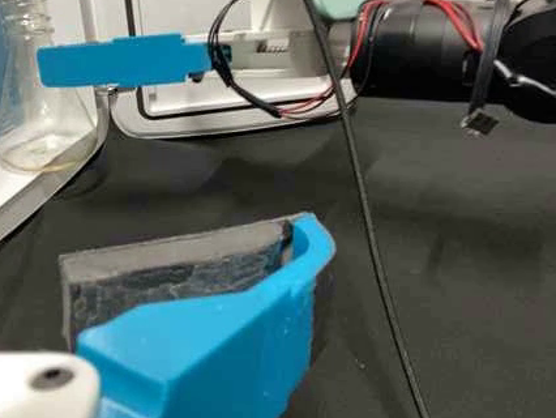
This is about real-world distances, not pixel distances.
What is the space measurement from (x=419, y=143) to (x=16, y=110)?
0.366m

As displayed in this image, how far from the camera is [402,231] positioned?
0.430 metres

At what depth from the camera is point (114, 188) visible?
0.494 metres

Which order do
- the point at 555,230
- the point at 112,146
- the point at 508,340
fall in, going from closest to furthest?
the point at 508,340 → the point at 555,230 → the point at 112,146

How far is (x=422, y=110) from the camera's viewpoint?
0.652 meters

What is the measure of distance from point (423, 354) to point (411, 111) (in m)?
0.380

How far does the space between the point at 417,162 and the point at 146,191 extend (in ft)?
0.791

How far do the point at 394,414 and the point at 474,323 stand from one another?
86 millimetres

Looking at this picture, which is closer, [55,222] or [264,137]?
[55,222]

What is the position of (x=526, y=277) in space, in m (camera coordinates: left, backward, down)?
(-0.153, -0.384, 0.042)

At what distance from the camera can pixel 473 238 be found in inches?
16.66

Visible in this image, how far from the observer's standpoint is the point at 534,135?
58.4 cm

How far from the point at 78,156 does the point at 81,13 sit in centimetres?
12.9

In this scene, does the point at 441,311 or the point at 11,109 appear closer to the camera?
the point at 441,311

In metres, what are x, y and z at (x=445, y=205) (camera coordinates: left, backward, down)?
(-0.128, -0.462, -0.003)

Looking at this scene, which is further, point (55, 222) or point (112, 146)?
point (112, 146)

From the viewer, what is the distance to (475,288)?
14.67 inches

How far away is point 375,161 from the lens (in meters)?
0.535

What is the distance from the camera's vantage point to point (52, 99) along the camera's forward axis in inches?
17.97

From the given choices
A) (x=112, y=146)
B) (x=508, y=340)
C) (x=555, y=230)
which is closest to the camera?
(x=508, y=340)

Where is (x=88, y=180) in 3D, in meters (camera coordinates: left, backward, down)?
(0.169, -0.507, -0.025)

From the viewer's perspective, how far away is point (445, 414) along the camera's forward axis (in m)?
0.288

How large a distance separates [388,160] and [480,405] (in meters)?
0.280
